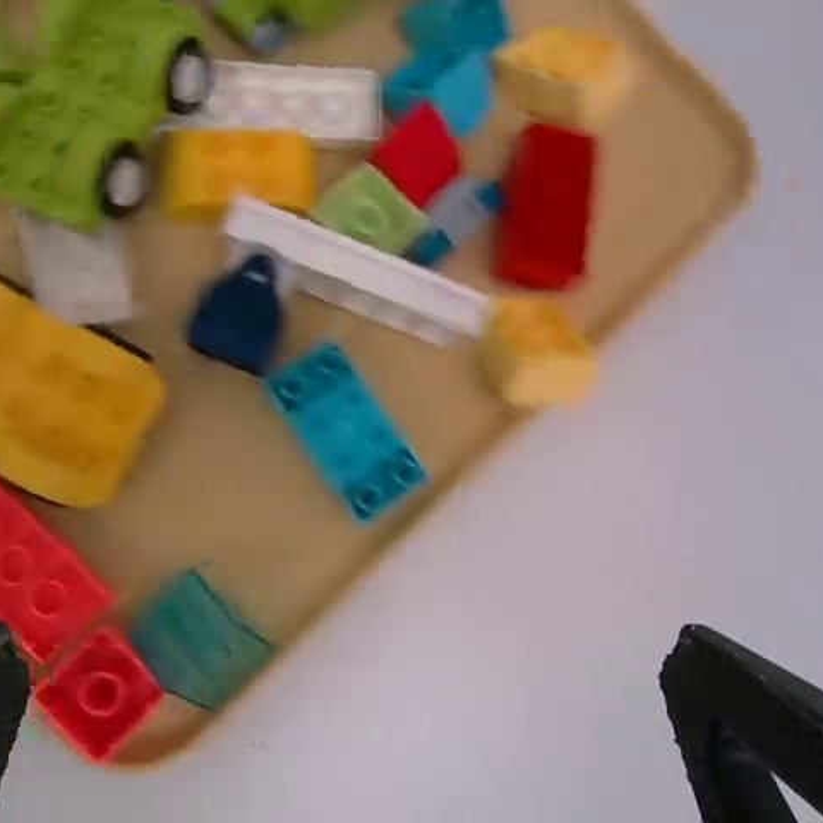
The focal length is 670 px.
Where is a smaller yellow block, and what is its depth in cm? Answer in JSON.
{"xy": [234, 170], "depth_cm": 25.5}
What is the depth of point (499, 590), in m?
0.27
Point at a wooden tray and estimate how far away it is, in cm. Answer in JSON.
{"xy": [273, 534], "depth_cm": 25.5}
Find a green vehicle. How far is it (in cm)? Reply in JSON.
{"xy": [86, 131], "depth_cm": 23.0}
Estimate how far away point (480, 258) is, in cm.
28.4
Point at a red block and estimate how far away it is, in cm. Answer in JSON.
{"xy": [14, 566], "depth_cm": 22.9}
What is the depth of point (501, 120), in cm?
29.7
